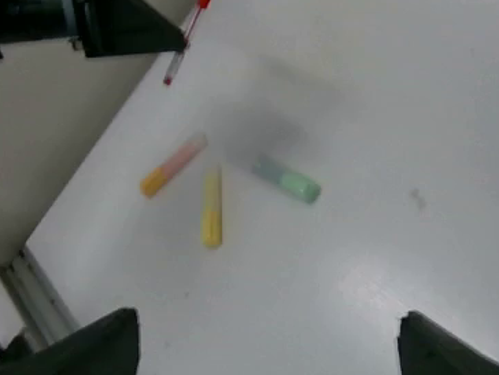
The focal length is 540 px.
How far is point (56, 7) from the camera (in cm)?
49.0
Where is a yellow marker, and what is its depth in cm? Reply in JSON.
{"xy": [211, 217], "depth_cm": 67.1}
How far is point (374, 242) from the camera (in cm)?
55.3
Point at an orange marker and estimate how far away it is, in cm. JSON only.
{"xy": [196, 144], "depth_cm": 74.8}
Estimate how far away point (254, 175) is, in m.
0.674
